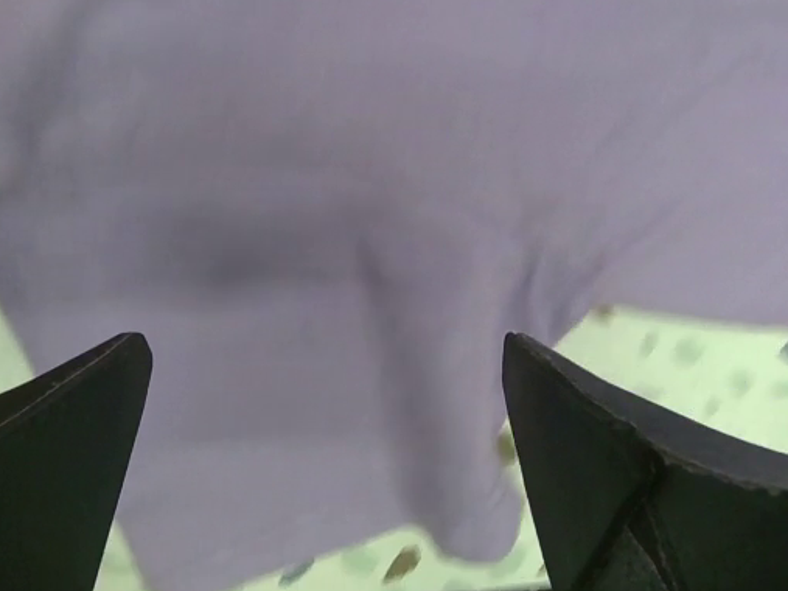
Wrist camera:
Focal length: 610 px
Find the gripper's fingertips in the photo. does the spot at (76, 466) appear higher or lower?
lower
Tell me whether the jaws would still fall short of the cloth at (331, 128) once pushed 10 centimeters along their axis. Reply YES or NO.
NO
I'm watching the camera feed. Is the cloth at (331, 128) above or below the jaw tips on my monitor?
above
